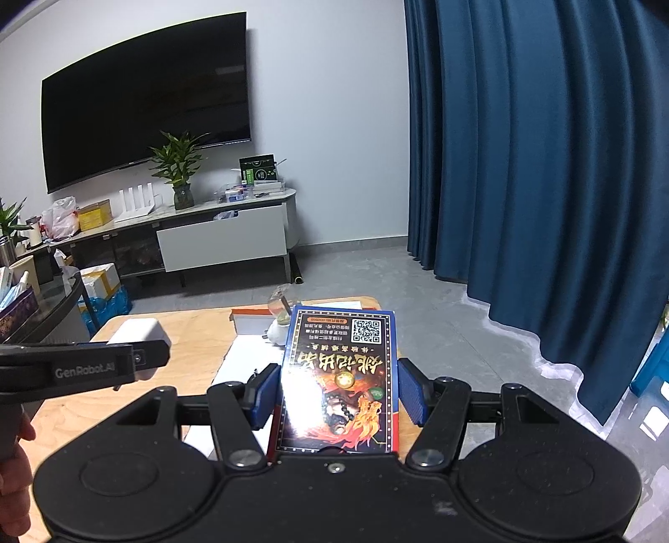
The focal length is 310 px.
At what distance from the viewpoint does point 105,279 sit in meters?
1.193

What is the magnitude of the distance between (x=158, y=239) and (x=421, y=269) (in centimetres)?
142.1

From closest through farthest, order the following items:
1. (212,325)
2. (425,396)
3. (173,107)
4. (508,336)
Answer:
(425,396), (212,325), (508,336), (173,107)

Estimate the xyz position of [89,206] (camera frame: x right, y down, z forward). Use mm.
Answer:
(-1416, -498, 1317)

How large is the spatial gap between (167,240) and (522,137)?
1.511 metres

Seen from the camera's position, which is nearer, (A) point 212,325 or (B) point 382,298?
(A) point 212,325

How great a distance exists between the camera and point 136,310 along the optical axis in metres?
1.393

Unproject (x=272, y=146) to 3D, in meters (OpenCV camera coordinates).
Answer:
(-0.359, -0.828, 1.588)

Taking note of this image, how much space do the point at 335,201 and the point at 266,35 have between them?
111.3 centimetres

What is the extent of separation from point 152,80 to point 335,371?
1.921 m

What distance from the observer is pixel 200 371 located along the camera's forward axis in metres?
0.420

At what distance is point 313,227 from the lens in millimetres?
1876

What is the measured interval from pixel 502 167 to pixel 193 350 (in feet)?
3.937

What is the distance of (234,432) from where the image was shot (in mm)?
66

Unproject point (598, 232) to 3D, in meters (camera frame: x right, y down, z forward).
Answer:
(0.752, -0.176, 0.643)

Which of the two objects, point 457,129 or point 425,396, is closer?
point 425,396

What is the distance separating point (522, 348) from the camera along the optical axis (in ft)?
3.339

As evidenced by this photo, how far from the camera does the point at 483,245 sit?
122.6cm

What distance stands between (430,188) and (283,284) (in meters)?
0.908

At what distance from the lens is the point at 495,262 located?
3.920 feet

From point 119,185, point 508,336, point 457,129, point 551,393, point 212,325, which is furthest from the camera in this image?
point 119,185

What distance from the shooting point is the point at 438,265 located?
5.066 ft
